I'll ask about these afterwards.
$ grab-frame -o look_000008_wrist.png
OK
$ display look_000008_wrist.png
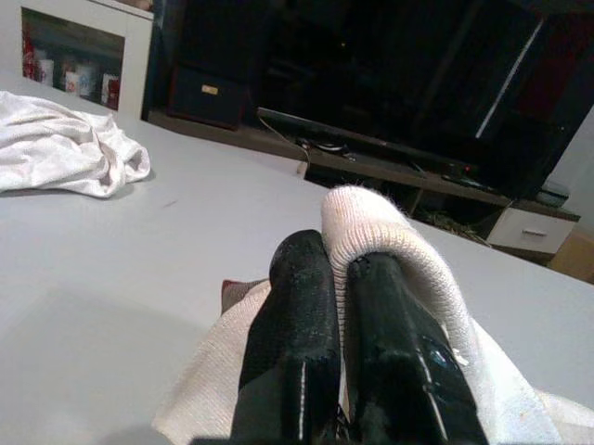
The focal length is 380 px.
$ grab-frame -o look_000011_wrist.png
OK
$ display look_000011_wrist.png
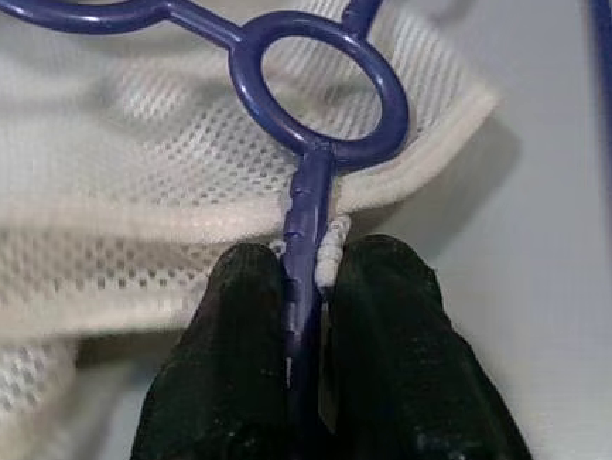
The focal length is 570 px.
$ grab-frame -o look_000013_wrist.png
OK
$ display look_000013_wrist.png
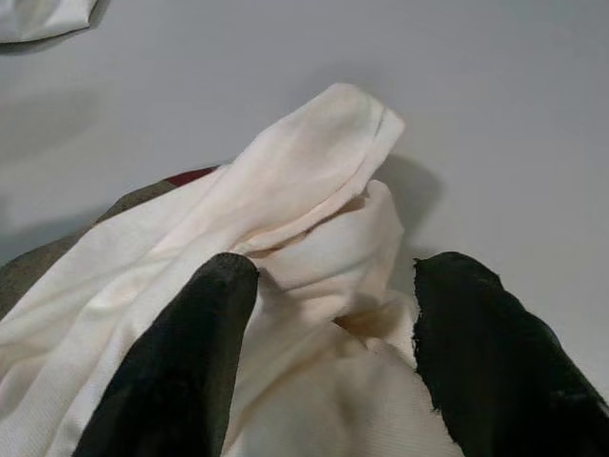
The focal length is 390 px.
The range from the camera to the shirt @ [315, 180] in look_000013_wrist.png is 15 cm.
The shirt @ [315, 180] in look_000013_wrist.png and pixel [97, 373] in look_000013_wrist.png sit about 10 cm from each other.
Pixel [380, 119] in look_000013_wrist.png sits 16 cm from the camera.
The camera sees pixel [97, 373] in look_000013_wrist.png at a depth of 12 cm.
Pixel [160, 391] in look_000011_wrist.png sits 7 cm from the camera.
